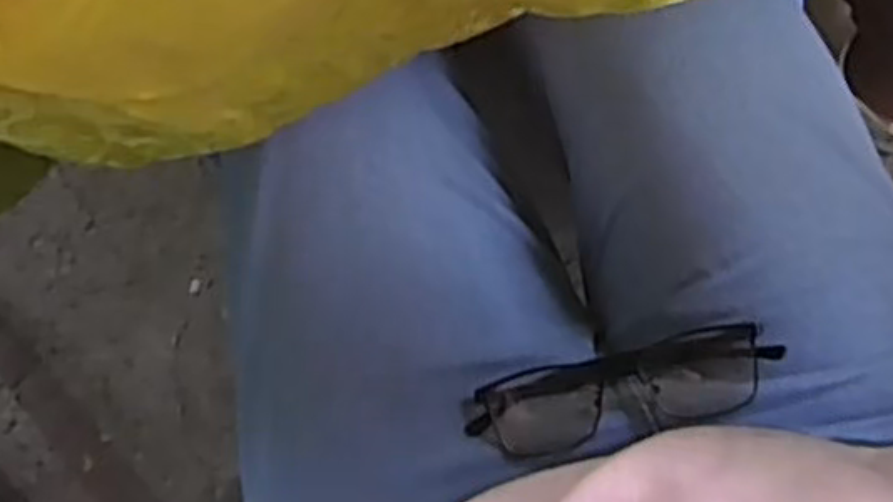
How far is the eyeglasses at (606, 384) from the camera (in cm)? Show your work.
Edge pixels: (465, 432), (785, 354)
Real span ~ 15.3 cm
Span in pixels = sqrt((785 - 465)**2 + (432 - 354)**2) = 329 px
Focal length ~ 1090 px
Distance from the camera = focal length * real span / span in pixels = 1090 * 15.3 / 329 = 50.7 cm
